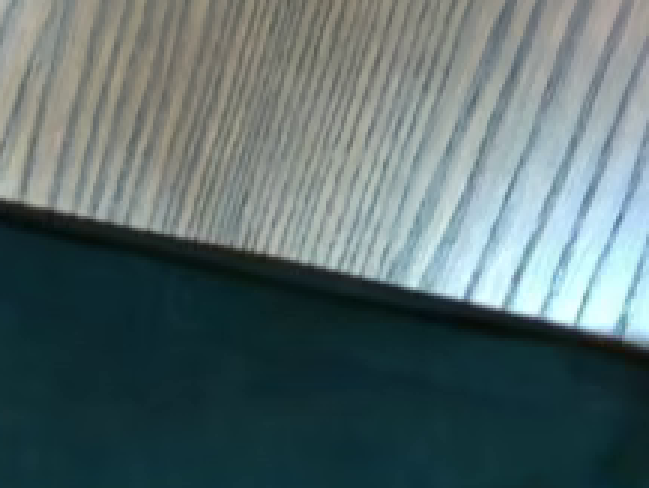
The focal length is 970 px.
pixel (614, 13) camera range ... 9.5in
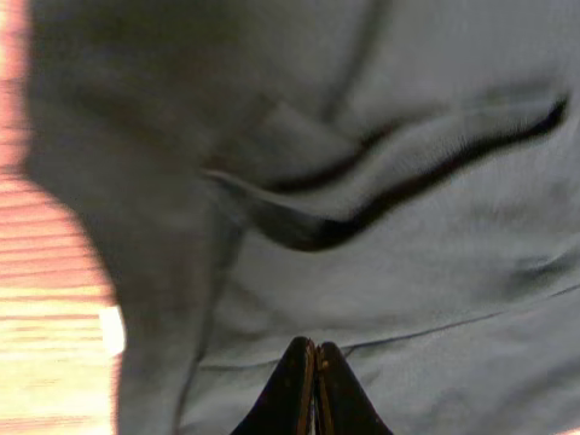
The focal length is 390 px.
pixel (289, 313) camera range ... 7.2in
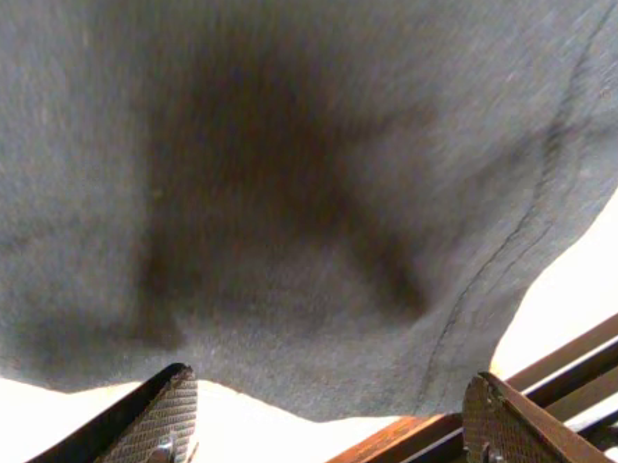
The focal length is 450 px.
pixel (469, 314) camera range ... 4.3in
